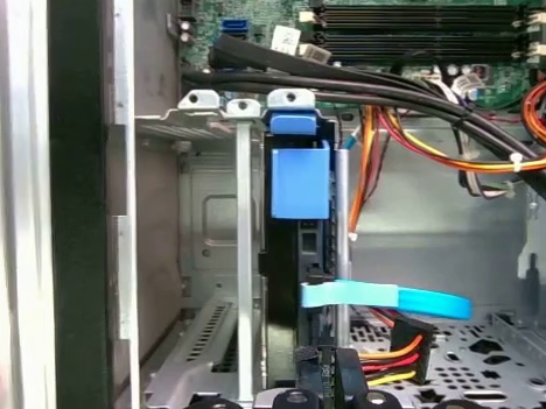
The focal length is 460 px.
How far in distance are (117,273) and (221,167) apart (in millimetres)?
169

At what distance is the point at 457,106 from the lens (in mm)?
242

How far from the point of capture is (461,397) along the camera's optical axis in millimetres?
220

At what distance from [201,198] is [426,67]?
0.585ft

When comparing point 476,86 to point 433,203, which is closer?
point 476,86

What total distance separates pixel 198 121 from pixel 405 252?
19.1 cm

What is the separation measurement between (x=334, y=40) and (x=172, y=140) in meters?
0.125

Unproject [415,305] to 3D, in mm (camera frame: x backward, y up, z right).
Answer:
(-164, -36, 51)

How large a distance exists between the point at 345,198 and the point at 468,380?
13.3cm

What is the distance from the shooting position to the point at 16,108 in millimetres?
337

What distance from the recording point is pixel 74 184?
0.159m

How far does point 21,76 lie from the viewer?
1.100ft

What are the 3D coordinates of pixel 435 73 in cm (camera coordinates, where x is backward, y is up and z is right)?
(-28.2, 8.3, 10.3)

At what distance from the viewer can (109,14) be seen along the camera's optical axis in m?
0.158

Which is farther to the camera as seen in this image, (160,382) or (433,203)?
(433,203)

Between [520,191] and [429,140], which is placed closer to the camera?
[520,191]

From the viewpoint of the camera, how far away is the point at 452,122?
246 millimetres

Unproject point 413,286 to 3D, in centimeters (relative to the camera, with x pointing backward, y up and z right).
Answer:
(-32.9, -5.9, 10.1)

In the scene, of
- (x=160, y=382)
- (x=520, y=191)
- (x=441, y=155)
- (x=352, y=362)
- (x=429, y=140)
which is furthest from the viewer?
(x=429, y=140)

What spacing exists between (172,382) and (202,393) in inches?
0.57

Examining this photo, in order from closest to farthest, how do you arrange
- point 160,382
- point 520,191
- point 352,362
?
point 352,362
point 160,382
point 520,191

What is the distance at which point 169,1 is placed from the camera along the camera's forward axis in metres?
0.288

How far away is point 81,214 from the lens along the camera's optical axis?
0.523 feet
